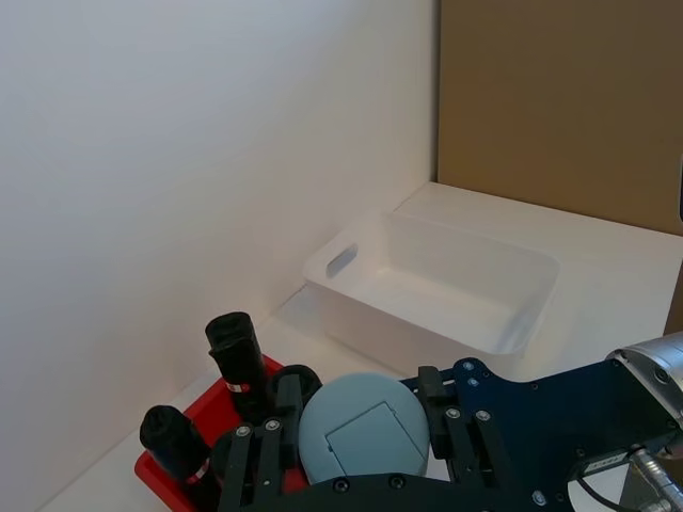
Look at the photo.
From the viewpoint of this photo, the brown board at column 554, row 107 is 75 cm away.
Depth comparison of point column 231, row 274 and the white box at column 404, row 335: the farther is point column 231, row 274.
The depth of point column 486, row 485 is 14 cm.
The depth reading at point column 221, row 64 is 48 cm.
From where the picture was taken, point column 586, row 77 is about 70 cm away.
